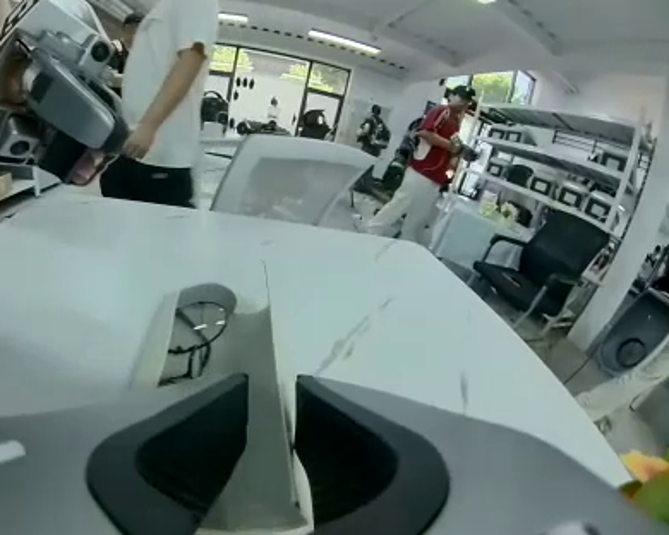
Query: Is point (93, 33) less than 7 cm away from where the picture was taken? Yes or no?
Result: no
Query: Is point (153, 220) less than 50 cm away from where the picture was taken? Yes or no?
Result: yes
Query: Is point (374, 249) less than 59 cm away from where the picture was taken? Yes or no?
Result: yes
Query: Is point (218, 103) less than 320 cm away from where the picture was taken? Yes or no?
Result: yes
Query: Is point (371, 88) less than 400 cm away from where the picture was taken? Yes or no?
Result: no
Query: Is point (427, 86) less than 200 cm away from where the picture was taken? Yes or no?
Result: no
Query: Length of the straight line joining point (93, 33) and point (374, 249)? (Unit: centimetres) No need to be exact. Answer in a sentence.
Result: My estimate is 46 cm.
